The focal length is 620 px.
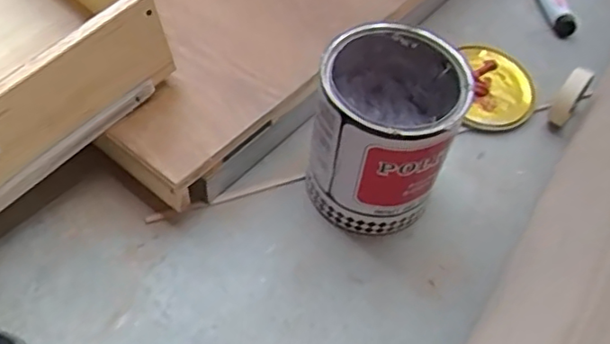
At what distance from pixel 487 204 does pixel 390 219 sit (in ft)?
0.45

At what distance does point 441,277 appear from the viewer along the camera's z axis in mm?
730

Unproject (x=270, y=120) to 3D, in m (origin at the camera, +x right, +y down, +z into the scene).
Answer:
(-0.044, -0.066, 0.784)

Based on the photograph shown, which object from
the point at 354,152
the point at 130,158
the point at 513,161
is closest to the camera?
the point at 354,152

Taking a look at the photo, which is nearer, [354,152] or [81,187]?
[354,152]

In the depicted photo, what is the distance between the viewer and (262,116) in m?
0.75

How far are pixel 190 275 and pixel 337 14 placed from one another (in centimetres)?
38.4

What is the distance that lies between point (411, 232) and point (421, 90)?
0.590 feet

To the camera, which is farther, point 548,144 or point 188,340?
point 548,144

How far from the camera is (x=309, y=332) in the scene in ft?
2.23

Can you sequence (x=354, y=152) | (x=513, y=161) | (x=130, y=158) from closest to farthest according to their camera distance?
(x=354, y=152) < (x=130, y=158) < (x=513, y=161)

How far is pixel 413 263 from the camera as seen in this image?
74.7cm

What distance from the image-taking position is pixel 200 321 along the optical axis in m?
0.69

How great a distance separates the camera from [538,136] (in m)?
0.83

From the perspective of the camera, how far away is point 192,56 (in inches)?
34.07

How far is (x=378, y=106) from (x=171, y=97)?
257 mm

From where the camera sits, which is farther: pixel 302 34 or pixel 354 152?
pixel 302 34

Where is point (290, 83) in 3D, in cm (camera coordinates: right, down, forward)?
(-1.9, -11.2, 78.0)

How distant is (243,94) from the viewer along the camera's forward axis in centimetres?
78.5

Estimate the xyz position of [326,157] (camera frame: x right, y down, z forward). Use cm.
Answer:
(2.4, -1.7, 70.0)

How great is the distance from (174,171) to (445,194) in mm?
356

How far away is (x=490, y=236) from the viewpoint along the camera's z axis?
74.4 cm

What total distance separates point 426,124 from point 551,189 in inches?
9.15
